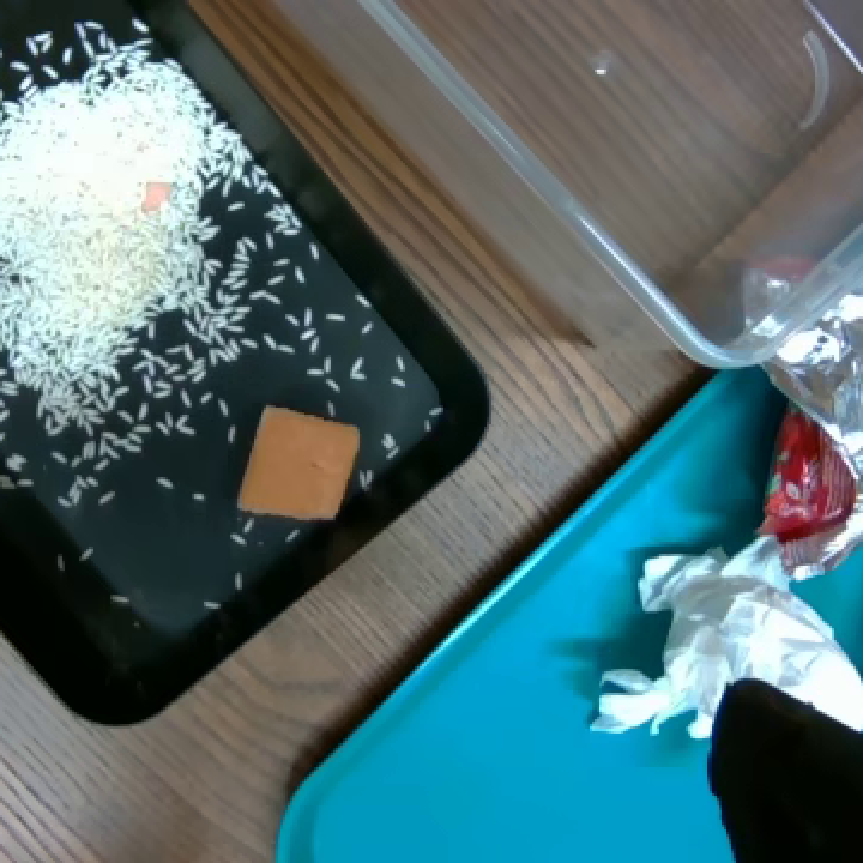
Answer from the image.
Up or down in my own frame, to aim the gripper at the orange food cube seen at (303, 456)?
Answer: down
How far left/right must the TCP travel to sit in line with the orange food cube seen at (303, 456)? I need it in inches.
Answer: 0.6 left
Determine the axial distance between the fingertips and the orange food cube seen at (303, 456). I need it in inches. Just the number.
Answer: 7.2
